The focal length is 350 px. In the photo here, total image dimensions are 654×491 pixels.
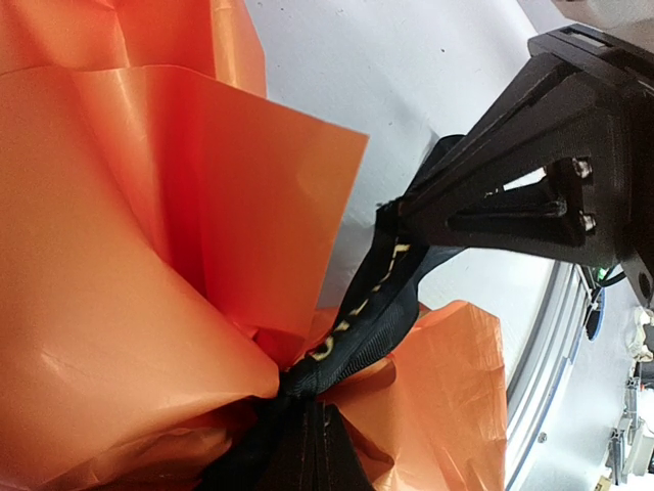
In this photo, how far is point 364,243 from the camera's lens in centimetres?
17.7

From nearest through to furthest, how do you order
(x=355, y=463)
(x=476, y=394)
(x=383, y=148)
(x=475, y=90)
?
1. (x=355, y=463)
2. (x=476, y=394)
3. (x=383, y=148)
4. (x=475, y=90)

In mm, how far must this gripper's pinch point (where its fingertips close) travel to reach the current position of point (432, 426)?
54

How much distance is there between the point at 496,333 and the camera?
0.500 ft

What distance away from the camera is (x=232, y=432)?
0.241 ft

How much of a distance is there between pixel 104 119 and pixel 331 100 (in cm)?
13.2

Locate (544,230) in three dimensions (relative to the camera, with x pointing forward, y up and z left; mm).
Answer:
(100, 3, -76)

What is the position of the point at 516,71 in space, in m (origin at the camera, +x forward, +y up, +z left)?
(0.290, 0.172, -0.204)

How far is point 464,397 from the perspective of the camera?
0.458 ft

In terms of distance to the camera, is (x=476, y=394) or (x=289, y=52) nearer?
(x=476, y=394)

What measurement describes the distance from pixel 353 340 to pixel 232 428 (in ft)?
0.151

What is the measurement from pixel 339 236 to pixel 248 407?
10.3cm

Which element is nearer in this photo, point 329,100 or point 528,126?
point 528,126

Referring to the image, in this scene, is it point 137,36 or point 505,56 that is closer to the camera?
point 137,36

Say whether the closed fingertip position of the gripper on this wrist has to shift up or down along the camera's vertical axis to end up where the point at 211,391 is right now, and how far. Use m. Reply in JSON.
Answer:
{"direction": "up", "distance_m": 0.024}

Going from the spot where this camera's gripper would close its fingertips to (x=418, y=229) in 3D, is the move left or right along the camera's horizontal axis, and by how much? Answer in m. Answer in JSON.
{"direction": "right", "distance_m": 0.034}

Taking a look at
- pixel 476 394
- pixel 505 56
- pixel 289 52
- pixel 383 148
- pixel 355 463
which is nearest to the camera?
pixel 355 463

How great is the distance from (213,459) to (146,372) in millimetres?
35

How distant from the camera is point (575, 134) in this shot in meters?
0.066

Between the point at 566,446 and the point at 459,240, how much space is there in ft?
1.311

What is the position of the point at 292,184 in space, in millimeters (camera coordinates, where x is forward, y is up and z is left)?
(58, 9, 4)

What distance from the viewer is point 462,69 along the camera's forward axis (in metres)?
0.237

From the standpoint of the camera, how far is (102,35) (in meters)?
0.063

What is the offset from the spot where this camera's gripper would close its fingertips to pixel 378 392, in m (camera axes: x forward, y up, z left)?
(0.006, 0.005, -0.018)

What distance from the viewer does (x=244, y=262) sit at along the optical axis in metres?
0.071

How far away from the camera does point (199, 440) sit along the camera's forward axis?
6.4 centimetres

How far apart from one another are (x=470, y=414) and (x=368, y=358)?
73mm
